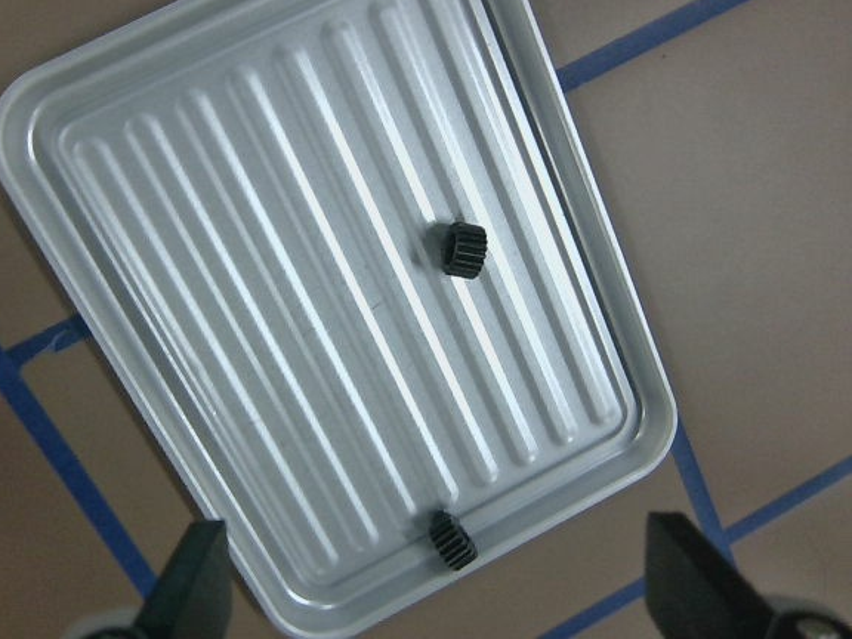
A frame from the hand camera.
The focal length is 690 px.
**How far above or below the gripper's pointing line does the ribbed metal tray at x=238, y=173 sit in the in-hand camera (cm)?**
up 9cm

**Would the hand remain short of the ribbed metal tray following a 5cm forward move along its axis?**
yes

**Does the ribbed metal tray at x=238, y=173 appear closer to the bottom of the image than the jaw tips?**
no

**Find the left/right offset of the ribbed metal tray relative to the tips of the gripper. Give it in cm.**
left 7cm

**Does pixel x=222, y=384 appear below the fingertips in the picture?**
no

